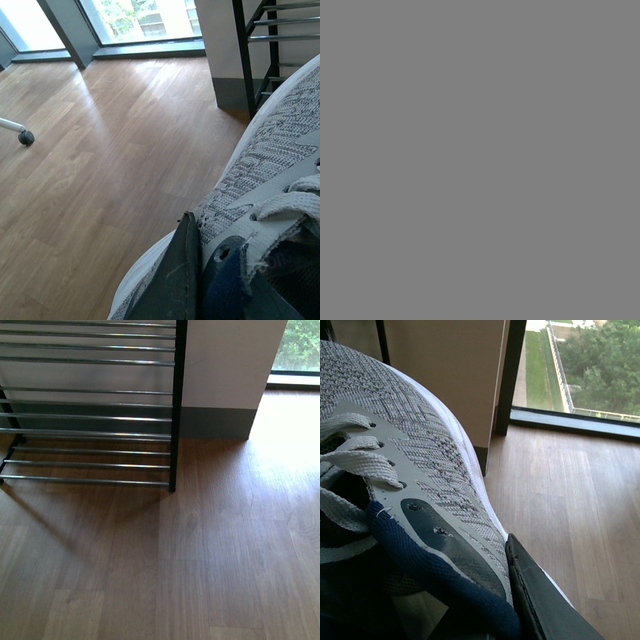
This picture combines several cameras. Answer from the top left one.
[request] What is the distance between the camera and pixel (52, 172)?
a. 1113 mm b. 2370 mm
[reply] a
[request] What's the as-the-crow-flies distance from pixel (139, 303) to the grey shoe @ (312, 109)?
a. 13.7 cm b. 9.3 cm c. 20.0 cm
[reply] b
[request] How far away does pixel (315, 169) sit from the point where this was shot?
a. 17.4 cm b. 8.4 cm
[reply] b
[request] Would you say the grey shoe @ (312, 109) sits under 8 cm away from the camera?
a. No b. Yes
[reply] a
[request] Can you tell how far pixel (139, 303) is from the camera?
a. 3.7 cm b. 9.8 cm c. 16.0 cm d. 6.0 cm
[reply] d
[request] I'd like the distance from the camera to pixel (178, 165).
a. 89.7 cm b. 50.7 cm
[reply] a
